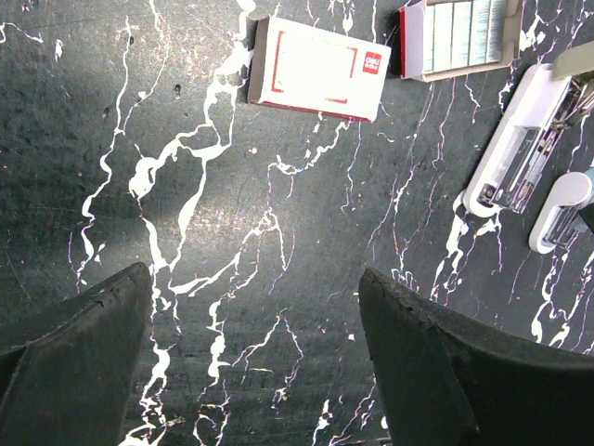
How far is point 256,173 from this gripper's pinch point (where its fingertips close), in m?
0.080

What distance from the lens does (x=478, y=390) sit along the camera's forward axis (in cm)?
7.2

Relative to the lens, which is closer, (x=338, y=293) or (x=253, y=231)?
(x=253, y=231)

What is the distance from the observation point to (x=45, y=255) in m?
0.177

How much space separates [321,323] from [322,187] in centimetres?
9.3

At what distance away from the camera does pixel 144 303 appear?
13.6 centimetres

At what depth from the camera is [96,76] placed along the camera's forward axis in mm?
166

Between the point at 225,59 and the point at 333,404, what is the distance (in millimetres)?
246

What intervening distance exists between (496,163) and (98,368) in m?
0.268

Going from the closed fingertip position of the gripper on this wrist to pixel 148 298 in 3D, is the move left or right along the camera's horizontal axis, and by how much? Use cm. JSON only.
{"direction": "left", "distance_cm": 3.9}

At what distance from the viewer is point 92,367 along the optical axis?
93mm

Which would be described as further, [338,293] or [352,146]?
[338,293]

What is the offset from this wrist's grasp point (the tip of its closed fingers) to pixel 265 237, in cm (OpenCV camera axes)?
(-0.2, -1.1, 8.0)

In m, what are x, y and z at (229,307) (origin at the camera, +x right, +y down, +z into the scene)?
(-0.040, 0.049, 0.232)

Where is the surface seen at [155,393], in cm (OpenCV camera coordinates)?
(-8.3, 10.0, 22.7)

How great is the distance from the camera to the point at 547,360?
0.069 m

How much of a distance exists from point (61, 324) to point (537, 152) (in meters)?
0.282

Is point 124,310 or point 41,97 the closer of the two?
point 124,310

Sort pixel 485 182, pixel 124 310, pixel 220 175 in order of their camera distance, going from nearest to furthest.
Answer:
pixel 124 310
pixel 220 175
pixel 485 182

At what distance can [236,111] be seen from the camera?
0.199m

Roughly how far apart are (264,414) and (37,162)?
0.689 feet

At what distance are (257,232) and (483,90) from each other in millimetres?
173

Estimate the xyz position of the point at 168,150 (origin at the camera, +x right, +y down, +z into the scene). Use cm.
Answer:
(-6.2, -3.5, 18.9)

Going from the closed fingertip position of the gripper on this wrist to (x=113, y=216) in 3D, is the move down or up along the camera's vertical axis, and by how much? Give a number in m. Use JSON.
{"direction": "up", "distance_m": 0.023}

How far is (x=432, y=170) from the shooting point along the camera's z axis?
0.884 feet

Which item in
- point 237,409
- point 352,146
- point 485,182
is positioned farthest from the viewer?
point 485,182

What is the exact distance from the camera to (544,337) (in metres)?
0.400
